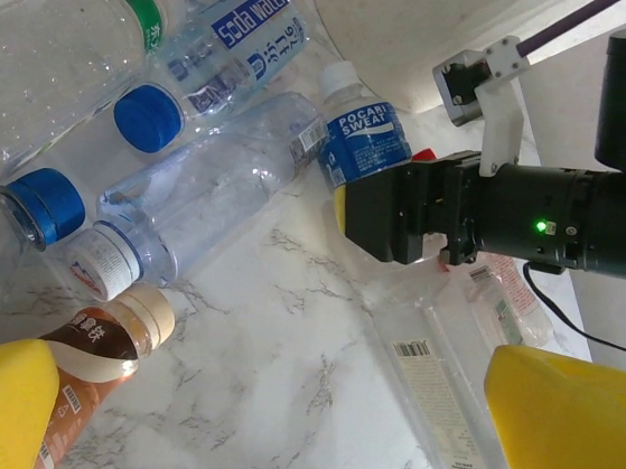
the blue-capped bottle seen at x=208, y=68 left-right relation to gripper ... left
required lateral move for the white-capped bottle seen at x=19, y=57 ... left
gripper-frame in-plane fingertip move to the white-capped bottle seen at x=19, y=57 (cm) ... left 10 / up 5
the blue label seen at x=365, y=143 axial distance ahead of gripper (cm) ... 23
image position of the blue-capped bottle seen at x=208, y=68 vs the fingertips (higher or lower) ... higher
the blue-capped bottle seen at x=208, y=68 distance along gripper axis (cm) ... 18
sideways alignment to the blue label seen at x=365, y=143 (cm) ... right 6
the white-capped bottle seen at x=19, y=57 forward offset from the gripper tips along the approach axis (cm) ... 11
